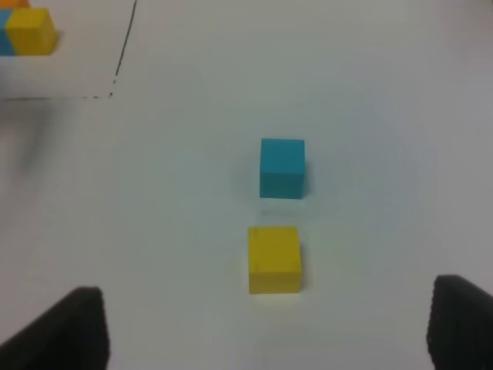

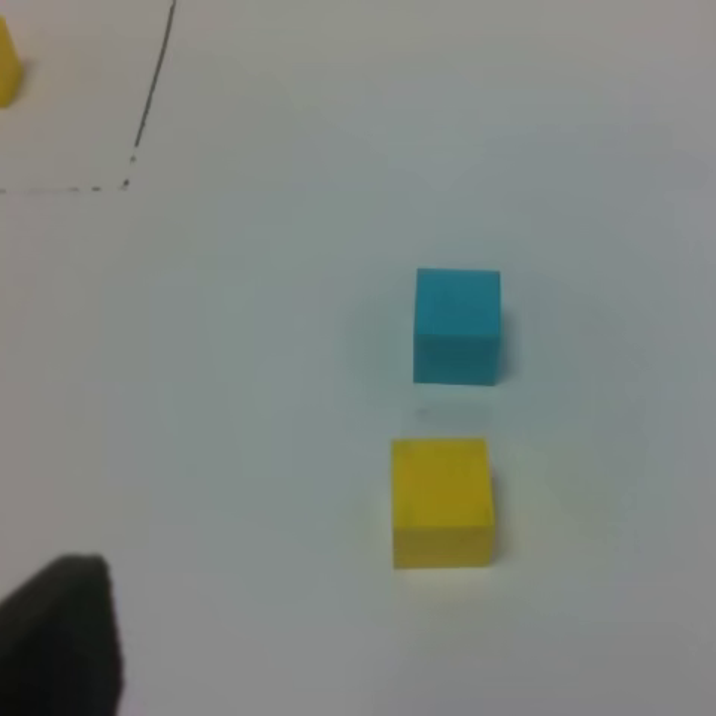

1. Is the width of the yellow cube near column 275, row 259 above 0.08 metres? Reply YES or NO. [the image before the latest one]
NO
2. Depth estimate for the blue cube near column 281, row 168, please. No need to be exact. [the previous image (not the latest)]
around 0.41 metres
